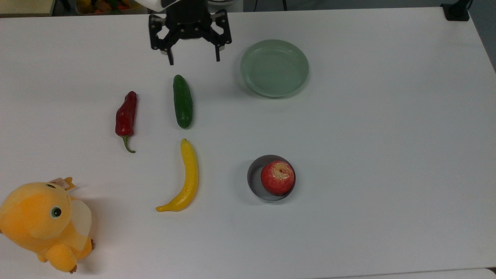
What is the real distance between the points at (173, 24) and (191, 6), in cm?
7.0
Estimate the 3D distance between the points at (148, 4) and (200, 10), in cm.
10.0
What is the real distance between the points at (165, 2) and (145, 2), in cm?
2.7
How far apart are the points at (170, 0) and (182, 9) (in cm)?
4.6
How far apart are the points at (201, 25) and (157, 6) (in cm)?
13.1
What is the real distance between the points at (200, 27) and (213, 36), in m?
0.034
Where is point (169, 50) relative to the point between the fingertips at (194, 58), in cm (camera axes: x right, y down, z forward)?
-4.2, -0.6, -3.9
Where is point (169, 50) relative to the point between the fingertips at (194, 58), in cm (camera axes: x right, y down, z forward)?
-4.2, -0.7, -3.9
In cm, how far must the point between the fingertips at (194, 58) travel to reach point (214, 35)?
6.7
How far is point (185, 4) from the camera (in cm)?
55.4
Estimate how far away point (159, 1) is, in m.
0.501
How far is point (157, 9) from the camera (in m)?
0.507
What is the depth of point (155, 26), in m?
0.611
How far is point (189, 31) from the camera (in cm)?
63.2
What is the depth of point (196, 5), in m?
0.563
